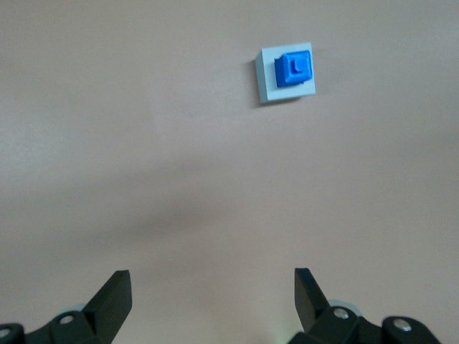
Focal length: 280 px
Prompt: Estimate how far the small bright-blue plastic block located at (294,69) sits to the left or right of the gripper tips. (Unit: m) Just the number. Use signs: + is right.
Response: 0.110

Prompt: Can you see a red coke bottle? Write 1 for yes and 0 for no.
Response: 0

